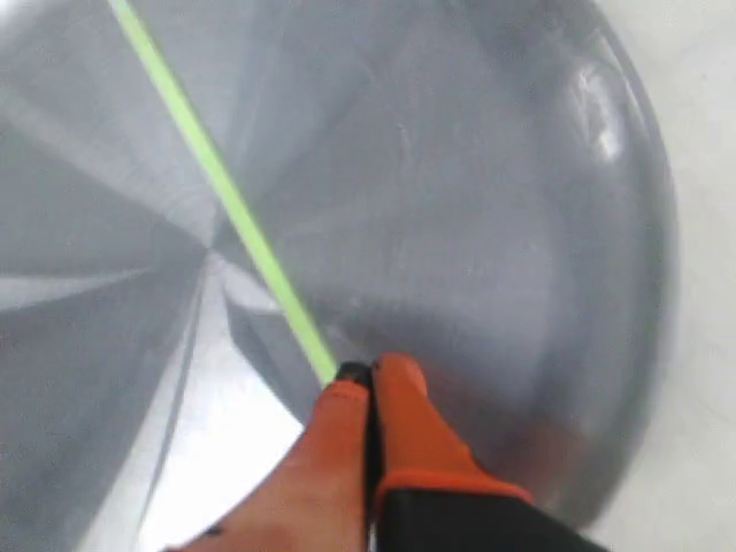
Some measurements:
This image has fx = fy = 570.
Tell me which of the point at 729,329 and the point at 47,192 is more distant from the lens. The point at 47,192.
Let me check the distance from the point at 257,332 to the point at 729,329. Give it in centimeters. Roughly 12.9 cm.
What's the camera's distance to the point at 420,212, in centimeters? Roughly 16.5 cm.
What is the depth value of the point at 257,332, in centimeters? Roughly 16.6 cm.
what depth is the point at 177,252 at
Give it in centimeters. Roughly 17.3 cm.
